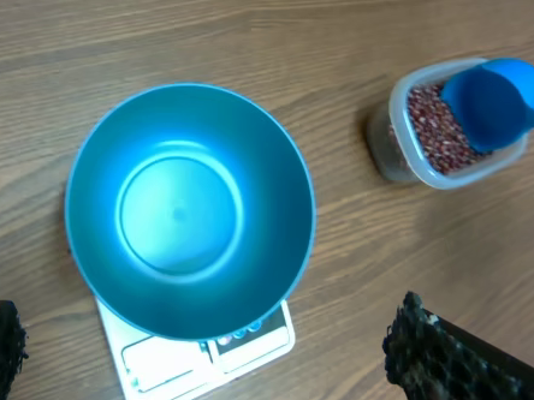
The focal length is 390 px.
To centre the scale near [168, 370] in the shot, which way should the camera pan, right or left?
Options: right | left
left
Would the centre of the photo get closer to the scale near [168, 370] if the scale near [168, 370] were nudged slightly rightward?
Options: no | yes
yes
